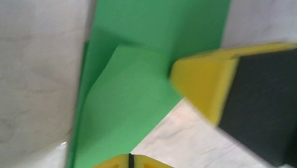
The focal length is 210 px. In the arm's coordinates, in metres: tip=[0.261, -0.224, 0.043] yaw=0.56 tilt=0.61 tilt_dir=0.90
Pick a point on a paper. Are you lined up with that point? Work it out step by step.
Paper: pixel (165, 11)
Where the gripper would land if lowered straight down: (102, 139)
Gap right in the image ≈ 0.041 m
Gap up in the image ≈ 0.069 m
Image right, in the arm's axes = (cos(yaw), sin(yaw)) = (cos(0.56), sin(0.56)) = (0.847, 0.531)
Image up, in the arm's axes = (-sin(yaw), cos(yaw)) = (-0.531, 0.847)
Move = gap right · image right + gap up · image up = 0.041 · (0.847, 0.531) + 0.069 · (-0.531, 0.847) = (-0.002, 0.080) m
Target = tip + move = (0.261, -0.224) + (-0.002, 0.080) = (0.259, -0.144) m
Length of the move = √((-0.002)² + 0.080²) = 0.080 m
Lined up (within 0.02 m)? 0.080 ≥ 0.02, so no
